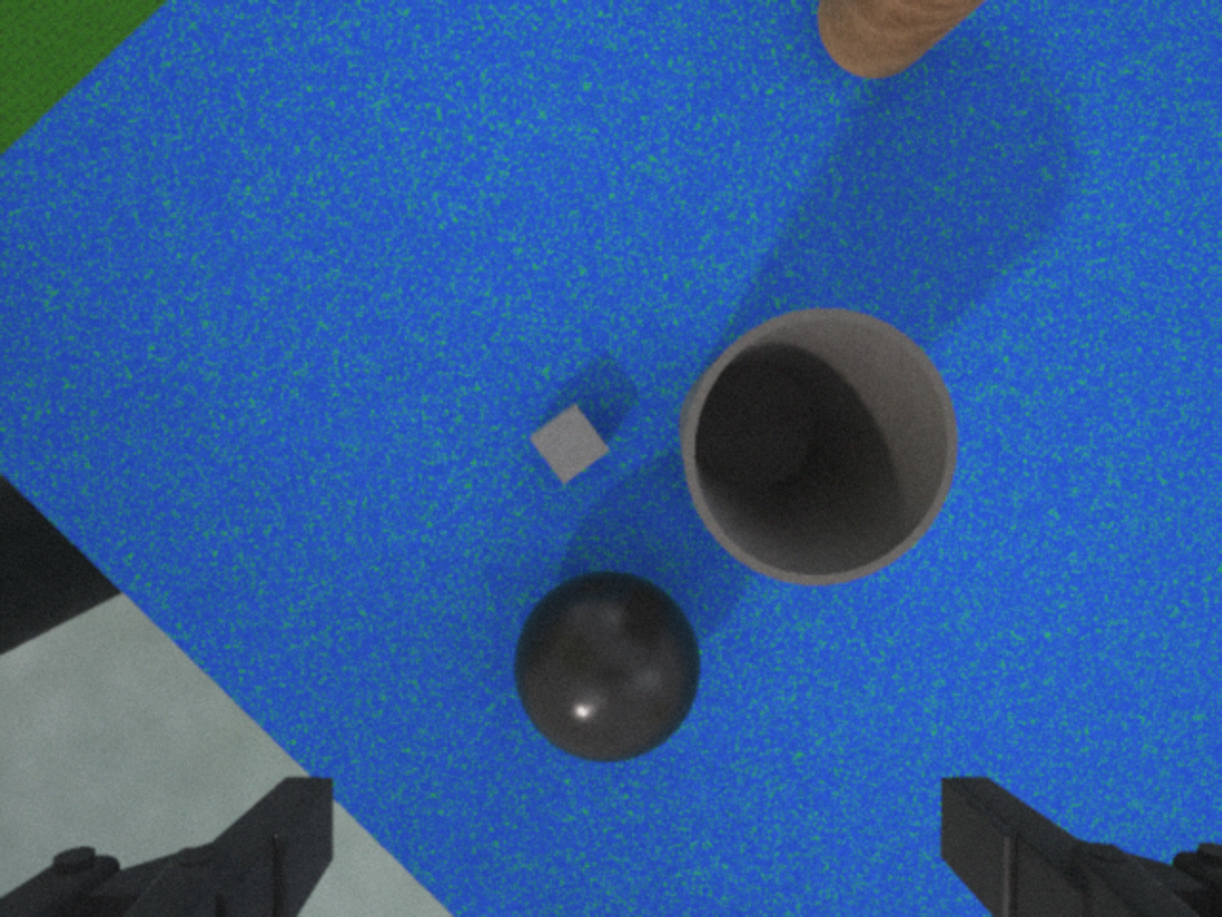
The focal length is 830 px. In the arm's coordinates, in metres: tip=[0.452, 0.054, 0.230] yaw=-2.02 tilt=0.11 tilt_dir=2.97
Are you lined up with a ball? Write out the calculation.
Ball: pixel (608, 665)
Where the gripper would land: (600, 591)
Offset right in the picture ≈ 0.002 m
Offset up in the picture ≈ -0.019 m
Picture right, in the arm's axes = (cos(yaw), sin(yaw)) = (cos(-2.02), sin(-2.02)) = (-0.434, -0.901)
Picture up, in the arm's axes = (-sin(yaw), cos(yaw)) = (0.901, -0.434)
Move = offset right × picture right + offset up × picture up = 0.002 × (-0.434, -0.901) + (-0.019) × (0.901, -0.434) = (-0.018, 0.006) m
New position = tip + move = (0.452, 0.054) + (-0.018, 0.006) = (0.434, 0.060) m
Distance to move = √((-0.018)² + 0.006²) = 0.019 m
Lined up (within 0.02 m)? 0.019 < 0.02, so yes
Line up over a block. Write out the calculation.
Block: pixel (569, 444)
Where the gripper would land: (600, 591)
Offset right in the picture ≈ -0.011 m
Offset up in the picture ≈ 0.047 m
Picture right, in the arm's axes = (cos(yaw), sin(yaw)) = (cos(-2.02), sin(-2.02)) = (-0.434, -0.901)
Picture up, in the arm's axes = (-sin(yaw), cos(yaw)) = (0.901, -0.434)
Move = offset right × picture right + offset up × picture up = -0.011 × (-0.434, -0.901) + 0.047 × (0.901, -0.434) = (0.047, -0.010) m
New position = tip + move = (0.452, 0.054) + (0.047, -0.010) = (0.499, 0.044) m
Distance to move = √(0.047² + (-0.010)²) = 0.048 m
Lined up already (within 0.02 m)? 0.048 ≥ 0.02, so no
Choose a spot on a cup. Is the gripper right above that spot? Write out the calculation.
Cup: pixel (820, 446)
Where the gripper would land: (600, 591)
Offset right in the picture ≈ 0.084 m
Offset up in the picture ≈ 0.046 m
Picture right, in the arm's axes = (cos(yaw), sin(yaw)) = (cos(-2.02), sin(-2.02)) = (-0.434, -0.901)
Picture up, in the arm's axes = (-sin(yaw), cos(yaw)) = (0.901, -0.434)
Move = offset right × picture right + offset up × picture up = 0.084 × (-0.434, -0.901) + 0.046 × (0.901, -0.434) = (0.005, -0.096) m
New position = tip + move = (0.452, 0.054) + (0.005, -0.096) = (0.457, -0.042) m
Distance to move = √(0.005² + (-0.096)²) = 0.096 m
Lined up (within 0.02 m)? 0.096 ≥ 0.02, so no
